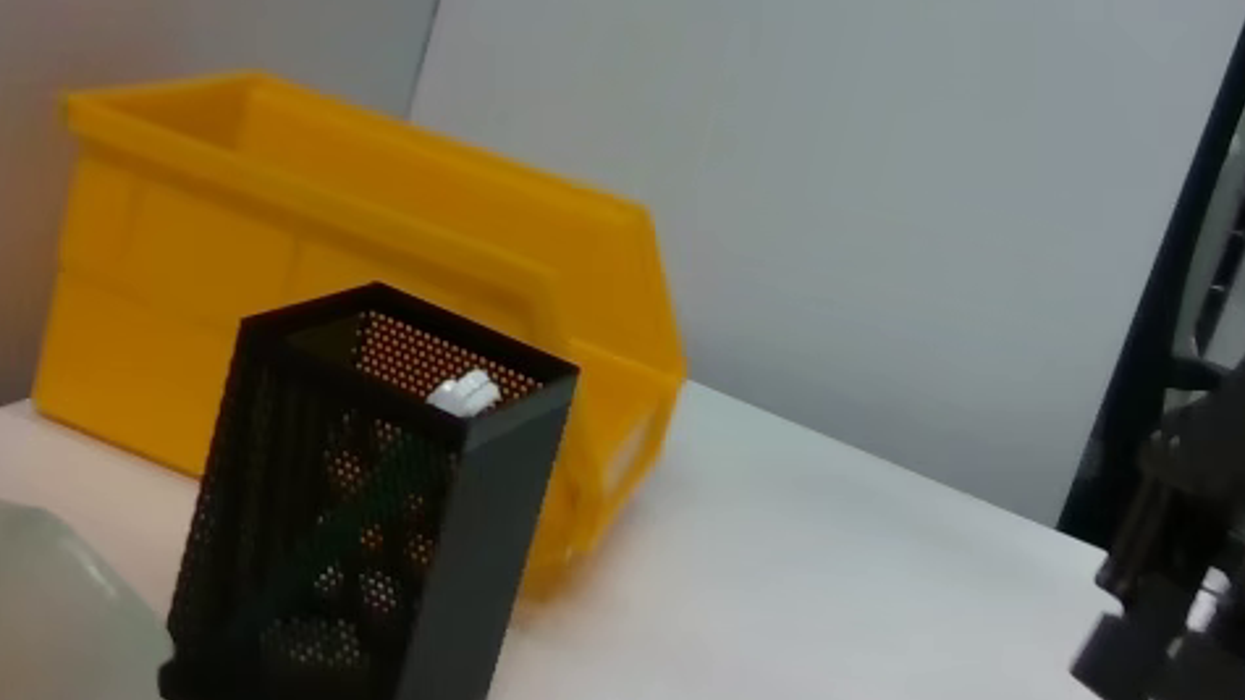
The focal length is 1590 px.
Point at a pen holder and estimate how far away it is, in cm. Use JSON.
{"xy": [363, 564], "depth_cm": 40.6}
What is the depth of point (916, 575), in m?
0.666
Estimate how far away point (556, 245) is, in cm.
64.2
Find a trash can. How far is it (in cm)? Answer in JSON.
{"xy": [150, 281], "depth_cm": 54.9}
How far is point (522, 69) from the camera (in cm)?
87.2
